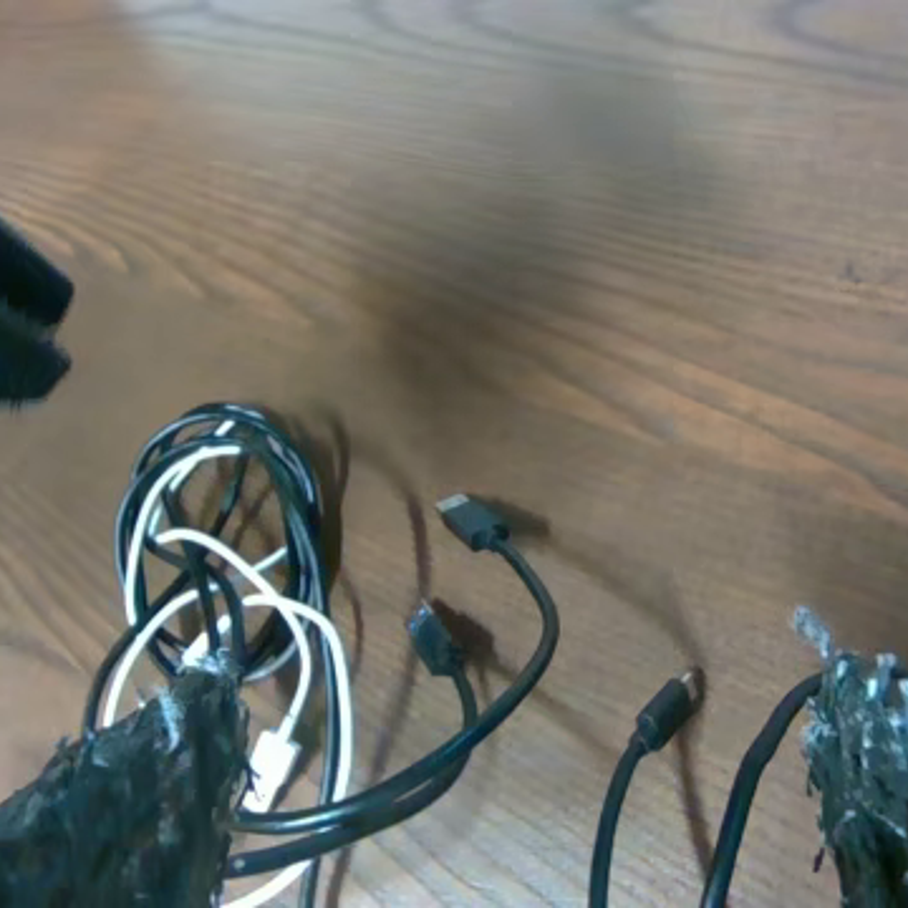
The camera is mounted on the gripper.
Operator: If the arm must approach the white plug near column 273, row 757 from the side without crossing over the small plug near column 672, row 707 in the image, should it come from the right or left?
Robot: Left.
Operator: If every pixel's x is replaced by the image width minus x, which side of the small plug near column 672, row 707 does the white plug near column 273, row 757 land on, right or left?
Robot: Right.
